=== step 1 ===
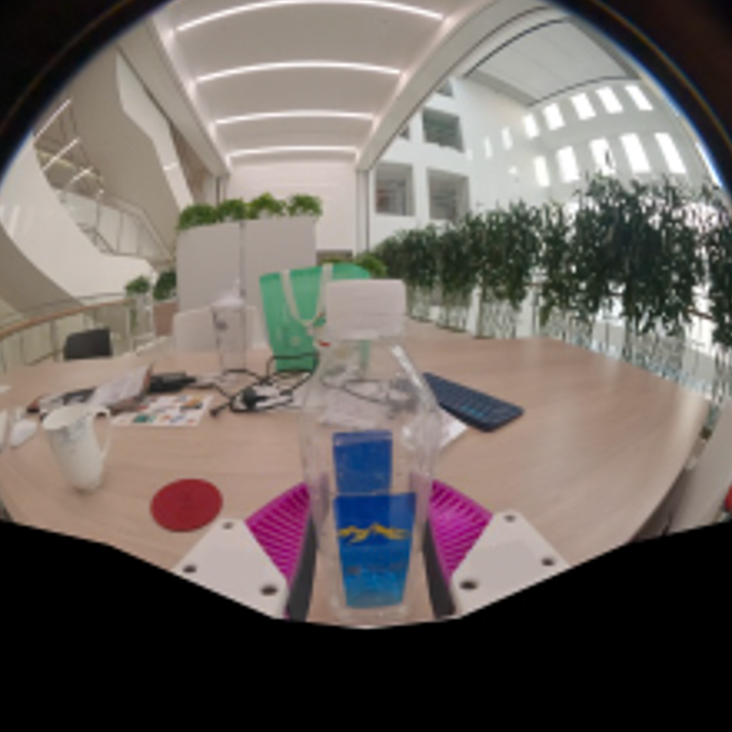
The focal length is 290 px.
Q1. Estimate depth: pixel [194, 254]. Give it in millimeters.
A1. 2507 mm

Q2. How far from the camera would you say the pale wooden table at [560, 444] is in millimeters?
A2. 352 mm

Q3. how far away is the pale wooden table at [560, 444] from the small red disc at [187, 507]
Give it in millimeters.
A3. 494 mm

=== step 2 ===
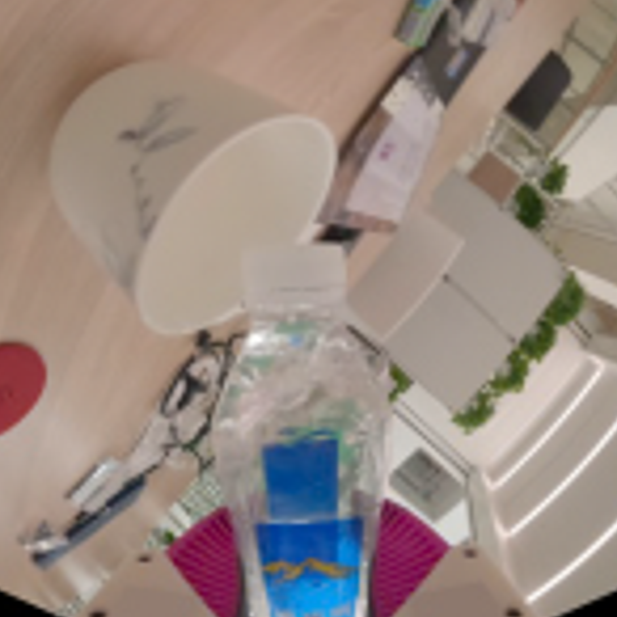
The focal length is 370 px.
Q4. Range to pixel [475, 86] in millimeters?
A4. 498 mm

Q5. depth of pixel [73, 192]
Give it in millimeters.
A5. 121 mm

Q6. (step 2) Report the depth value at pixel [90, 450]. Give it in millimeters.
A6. 349 mm

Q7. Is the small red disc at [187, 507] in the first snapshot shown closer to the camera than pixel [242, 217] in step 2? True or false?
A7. false

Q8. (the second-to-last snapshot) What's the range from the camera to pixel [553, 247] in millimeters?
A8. 2040 mm

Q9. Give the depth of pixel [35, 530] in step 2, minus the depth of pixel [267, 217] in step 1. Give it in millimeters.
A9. -2392 mm

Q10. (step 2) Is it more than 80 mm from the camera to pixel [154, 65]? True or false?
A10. true

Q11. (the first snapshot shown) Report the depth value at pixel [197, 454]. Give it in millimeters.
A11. 338 mm

